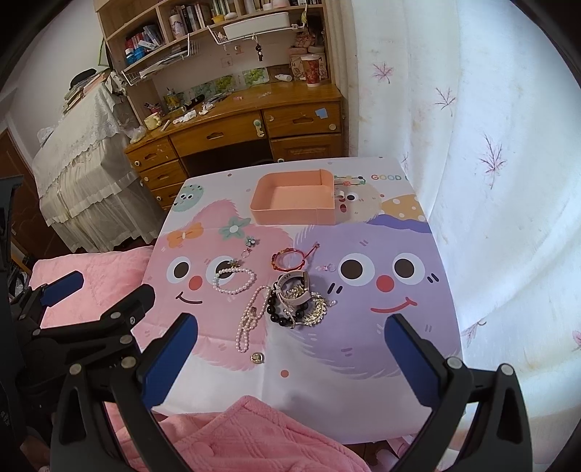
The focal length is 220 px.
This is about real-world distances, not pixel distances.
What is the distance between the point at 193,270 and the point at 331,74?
1080 mm

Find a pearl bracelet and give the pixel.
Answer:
(233,280)

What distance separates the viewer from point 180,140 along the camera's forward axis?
35.73 inches

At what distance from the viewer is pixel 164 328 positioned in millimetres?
376

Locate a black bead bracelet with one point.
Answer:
(281, 314)

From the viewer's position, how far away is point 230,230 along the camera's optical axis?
19.31 inches

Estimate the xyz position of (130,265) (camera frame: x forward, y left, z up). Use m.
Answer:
(0.649, 0.580, -0.056)

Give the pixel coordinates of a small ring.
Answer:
[256,357]

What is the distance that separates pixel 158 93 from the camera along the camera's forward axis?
1.055 meters

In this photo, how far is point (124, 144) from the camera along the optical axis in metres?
0.949

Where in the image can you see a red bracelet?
(288, 260)

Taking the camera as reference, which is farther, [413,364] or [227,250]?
[227,250]

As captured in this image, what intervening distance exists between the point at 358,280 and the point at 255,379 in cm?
24.3

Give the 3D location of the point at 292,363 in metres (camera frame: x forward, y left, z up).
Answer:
(0.315, -0.002, -0.177)

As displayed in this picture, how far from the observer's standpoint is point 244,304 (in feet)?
1.260

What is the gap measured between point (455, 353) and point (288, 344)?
0.288 meters

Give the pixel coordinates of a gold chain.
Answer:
[296,290]

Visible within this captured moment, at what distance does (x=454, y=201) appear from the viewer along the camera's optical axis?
0.289 metres

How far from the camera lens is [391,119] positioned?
0.494 meters

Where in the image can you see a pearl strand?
[249,322]

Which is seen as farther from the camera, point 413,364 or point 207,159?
point 207,159

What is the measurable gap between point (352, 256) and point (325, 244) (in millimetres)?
59

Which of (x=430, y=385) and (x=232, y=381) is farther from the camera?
(x=232, y=381)
